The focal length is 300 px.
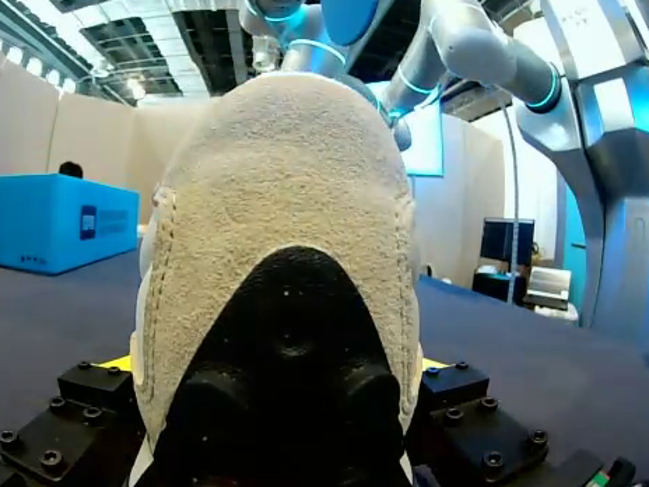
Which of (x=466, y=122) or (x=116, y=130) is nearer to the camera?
(x=116, y=130)

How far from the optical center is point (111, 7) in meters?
2.557

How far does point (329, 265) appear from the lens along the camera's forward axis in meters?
0.060

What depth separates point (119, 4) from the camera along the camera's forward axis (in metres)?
2.583

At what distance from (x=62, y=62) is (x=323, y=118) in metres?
6.894

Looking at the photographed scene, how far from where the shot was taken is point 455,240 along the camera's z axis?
2.399 meters

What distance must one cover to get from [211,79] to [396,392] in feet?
22.891

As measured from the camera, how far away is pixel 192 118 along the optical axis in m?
2.276

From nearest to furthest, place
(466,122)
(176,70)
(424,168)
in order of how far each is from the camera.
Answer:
1. (424,168)
2. (466,122)
3. (176,70)

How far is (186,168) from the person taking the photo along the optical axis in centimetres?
6.3

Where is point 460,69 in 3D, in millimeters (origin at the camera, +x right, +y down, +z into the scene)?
(245, -287, 401)

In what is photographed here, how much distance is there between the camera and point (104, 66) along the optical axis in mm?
3986

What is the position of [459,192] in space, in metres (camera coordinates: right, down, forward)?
(1.199, -0.431, 2.387)

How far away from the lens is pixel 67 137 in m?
1.643

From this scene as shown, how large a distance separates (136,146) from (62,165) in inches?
35.80

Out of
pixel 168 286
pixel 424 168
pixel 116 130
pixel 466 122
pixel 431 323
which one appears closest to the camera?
pixel 168 286

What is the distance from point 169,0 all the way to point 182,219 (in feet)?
16.736

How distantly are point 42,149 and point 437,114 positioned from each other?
114.01 inches

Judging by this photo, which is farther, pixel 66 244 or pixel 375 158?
pixel 66 244

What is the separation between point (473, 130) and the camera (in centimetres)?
246.8

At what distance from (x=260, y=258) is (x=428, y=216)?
2.424m

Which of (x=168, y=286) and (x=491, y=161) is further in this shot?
(x=491, y=161)

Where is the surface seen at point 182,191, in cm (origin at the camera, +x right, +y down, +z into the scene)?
(-3.2, -1.2, 6.2)
